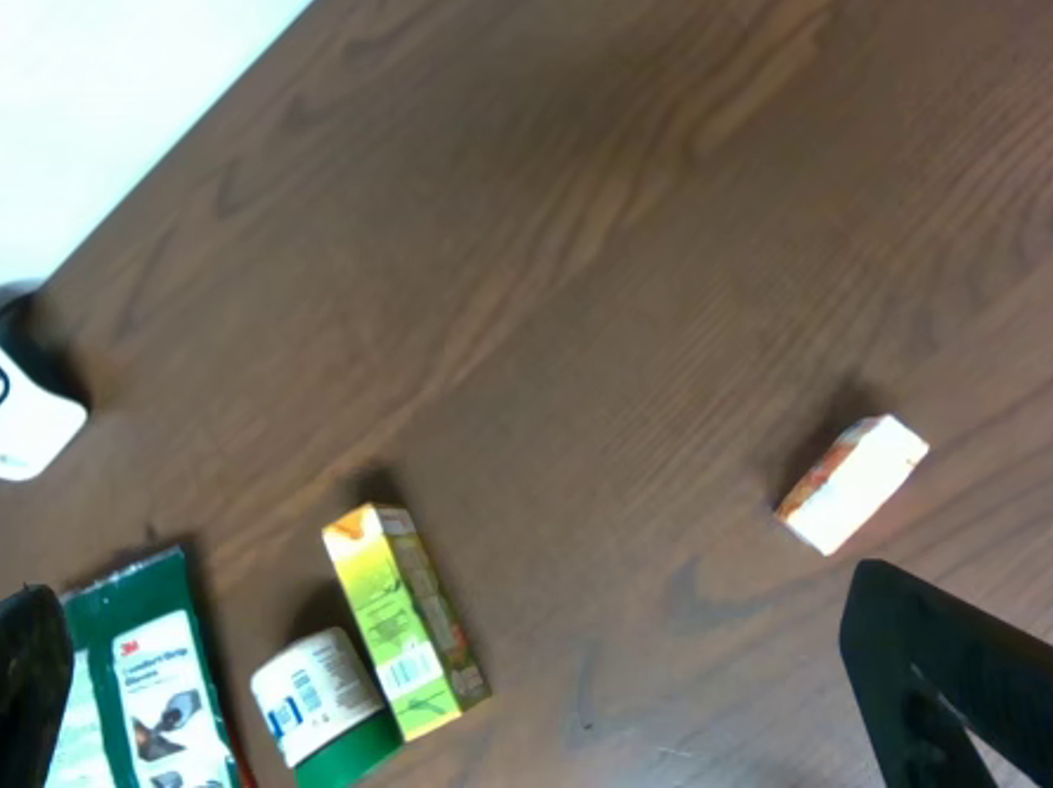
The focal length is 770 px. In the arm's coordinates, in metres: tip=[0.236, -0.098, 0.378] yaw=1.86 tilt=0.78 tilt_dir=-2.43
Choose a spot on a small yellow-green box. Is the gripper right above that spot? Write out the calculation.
Small yellow-green box: at (431, 680)
Where the gripper would land: (696, 588)
Gap right in the image ≈ -0.142 m
Gap up in the image ≈ -0.051 m
Image right, in the arm's axes = (cos(yaw), sin(yaw)) = (cos(1.86), sin(1.86)) = (-0.285, 0.958)
Image up, in the arm's axes = (-sin(yaw), cos(yaw)) = (-0.958, -0.285)
Move = gap right · image right + gap up · image up = -0.142 · (-0.285, 0.958) + (-0.051) · (-0.958, -0.285) = (0.089, -0.122) m
Target = tip + move = (0.236, -0.098) + (0.089, -0.122) = (0.325, -0.220) m
Length of the move = √(0.089² + (-0.122)²) = 0.151 m
Lined up (within 0.02 m)? 0.151 ≥ 0.02, so no
